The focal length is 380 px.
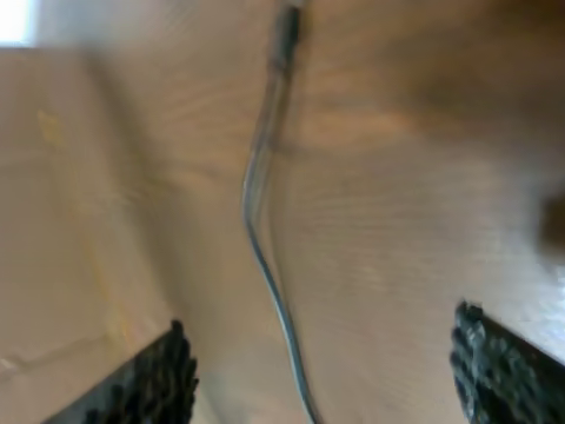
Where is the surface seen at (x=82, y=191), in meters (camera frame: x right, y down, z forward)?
(-0.342, -0.036, 0.680)

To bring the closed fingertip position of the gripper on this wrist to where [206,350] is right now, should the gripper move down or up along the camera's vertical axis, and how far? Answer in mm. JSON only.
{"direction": "down", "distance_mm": 97}

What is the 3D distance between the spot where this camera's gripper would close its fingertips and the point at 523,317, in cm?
6.6

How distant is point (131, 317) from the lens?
2.135 ft

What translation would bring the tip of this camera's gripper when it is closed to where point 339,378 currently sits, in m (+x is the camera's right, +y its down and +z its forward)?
(0.023, 0.052, 0.102)

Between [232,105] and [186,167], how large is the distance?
3.59 inches

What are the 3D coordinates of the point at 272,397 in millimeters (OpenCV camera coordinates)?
(-7, 133, 275)

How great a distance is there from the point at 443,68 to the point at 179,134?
0.682ft

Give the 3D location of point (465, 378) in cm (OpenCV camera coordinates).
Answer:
(4.4, 4.0, 8.8)

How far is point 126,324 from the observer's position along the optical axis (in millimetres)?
707

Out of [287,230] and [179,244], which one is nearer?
[287,230]

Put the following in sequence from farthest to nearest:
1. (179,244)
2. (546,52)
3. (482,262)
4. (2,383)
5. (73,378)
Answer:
(73,378)
(2,383)
(179,244)
(482,262)
(546,52)

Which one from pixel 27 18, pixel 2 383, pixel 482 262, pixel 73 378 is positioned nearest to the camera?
pixel 482 262

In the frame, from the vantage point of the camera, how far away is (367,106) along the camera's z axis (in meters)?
0.134

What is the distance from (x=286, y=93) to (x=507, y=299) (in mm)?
118

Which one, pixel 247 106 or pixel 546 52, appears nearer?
pixel 546 52

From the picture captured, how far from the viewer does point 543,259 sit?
3.90 inches

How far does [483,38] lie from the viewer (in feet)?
0.318

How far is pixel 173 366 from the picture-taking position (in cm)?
8.7

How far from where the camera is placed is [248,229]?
23.2 centimetres

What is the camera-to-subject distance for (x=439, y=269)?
0.128 metres

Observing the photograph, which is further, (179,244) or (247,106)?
(179,244)

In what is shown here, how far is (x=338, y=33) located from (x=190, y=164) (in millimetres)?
167

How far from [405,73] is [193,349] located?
36.9 centimetres

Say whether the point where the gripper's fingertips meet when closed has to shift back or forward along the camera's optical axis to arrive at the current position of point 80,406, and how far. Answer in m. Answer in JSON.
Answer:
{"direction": "back", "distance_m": 0.029}

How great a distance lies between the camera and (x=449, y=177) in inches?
4.55

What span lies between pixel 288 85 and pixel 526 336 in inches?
5.08
